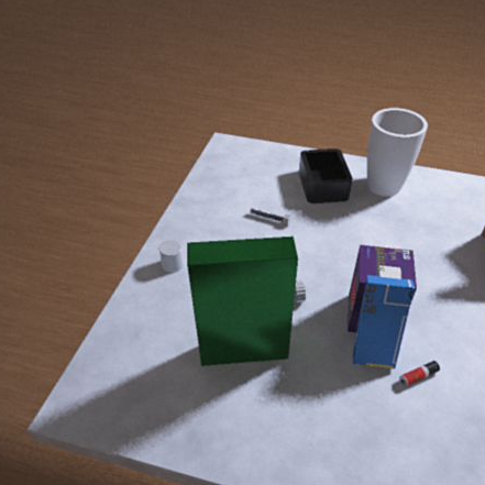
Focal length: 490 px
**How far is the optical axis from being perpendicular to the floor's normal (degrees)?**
roughly 43 deg

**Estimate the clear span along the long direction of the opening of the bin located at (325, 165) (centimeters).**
roughly 8.0 centimetres

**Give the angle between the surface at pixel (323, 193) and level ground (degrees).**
roughly 90 deg

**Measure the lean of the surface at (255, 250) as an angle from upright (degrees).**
roughly 90 deg

